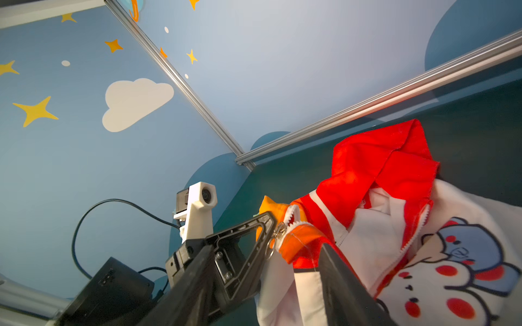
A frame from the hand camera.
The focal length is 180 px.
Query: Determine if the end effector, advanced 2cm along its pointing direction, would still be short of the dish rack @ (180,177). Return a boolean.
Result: Can't see any dish rack
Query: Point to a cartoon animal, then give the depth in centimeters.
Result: (465,271), 18cm
